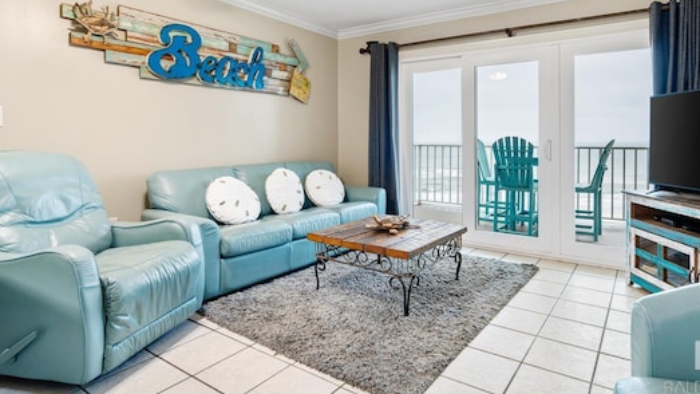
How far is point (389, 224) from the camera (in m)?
2.869
